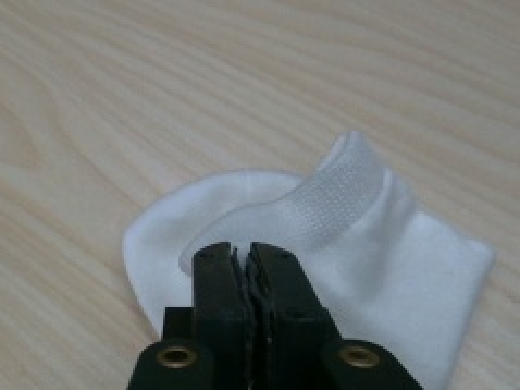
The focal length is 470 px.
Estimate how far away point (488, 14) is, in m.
0.19
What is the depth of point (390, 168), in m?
0.16
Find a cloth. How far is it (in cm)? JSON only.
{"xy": [397, 269], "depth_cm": 13.6}
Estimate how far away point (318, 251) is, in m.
0.13
